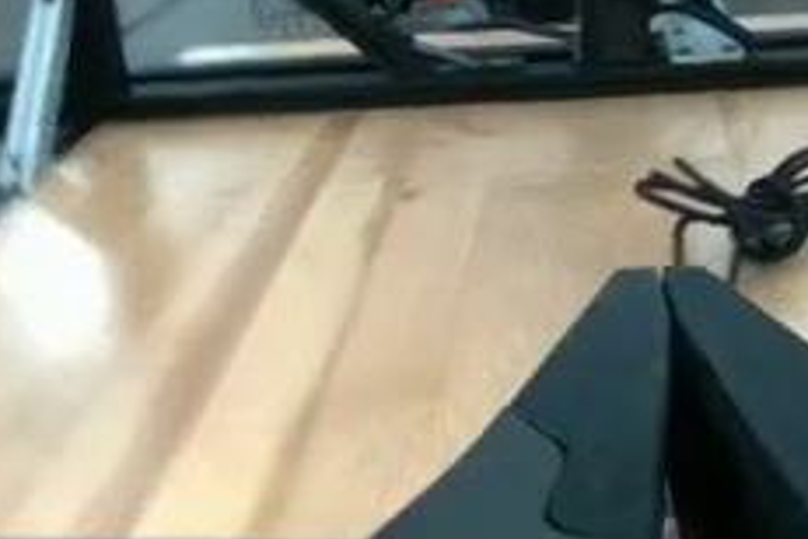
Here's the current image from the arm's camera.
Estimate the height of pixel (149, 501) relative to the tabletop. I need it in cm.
approximately 0.0 centimetres
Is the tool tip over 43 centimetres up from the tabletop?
no
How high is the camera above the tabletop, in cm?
approximately 25.4 centimetres
